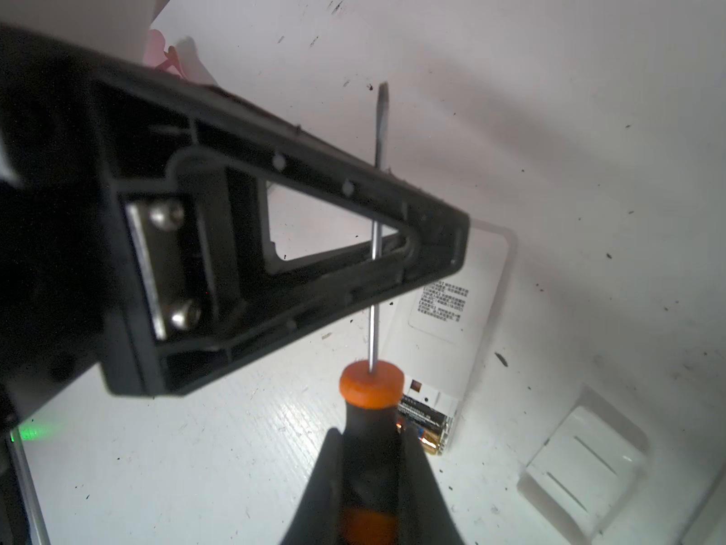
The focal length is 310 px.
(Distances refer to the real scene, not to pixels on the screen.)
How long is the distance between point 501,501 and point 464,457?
2.6 cm

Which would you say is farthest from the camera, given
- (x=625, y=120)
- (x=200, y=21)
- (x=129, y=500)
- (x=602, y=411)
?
(x=200, y=21)

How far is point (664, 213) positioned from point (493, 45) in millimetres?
158

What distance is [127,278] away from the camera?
0.207 feet

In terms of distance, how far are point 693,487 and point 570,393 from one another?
6.0 cm

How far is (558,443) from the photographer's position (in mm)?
163

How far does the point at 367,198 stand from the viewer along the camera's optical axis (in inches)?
2.88

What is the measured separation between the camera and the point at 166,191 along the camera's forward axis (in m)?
0.06

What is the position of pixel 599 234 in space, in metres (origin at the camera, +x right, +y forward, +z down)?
(0.140, 0.177, -0.021)

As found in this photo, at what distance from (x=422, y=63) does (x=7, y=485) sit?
0.50m

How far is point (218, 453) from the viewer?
23.1cm

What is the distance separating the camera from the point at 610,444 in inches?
5.99

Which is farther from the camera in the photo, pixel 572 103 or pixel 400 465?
pixel 572 103

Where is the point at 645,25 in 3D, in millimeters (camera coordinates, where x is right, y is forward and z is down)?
(184, 191, -151)

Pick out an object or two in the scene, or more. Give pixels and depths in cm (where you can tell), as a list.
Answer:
- white plastic remote control (451,293)
- orange-and-black-handled screwdriver (371,383): 8.3 cm
- slim black gold-ended batteries (422,420): 17.7 cm

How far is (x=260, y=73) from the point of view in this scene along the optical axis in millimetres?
299

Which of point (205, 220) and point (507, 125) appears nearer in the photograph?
point (205, 220)

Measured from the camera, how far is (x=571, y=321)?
173 millimetres
